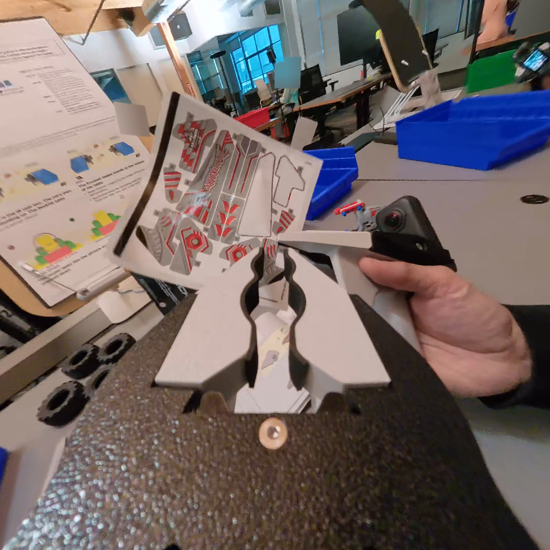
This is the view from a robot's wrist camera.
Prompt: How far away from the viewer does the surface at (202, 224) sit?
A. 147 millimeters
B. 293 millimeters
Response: A

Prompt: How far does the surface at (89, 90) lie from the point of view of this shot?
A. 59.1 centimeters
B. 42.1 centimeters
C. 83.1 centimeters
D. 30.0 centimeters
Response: B

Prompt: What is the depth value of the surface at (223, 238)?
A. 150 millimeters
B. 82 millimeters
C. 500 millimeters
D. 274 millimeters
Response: A

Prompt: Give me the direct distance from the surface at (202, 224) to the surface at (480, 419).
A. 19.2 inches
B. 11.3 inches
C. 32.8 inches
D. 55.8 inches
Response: B

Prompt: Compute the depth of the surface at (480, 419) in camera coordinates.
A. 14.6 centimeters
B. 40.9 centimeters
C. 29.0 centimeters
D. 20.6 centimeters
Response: D

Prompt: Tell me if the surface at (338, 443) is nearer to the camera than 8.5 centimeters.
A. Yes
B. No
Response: A

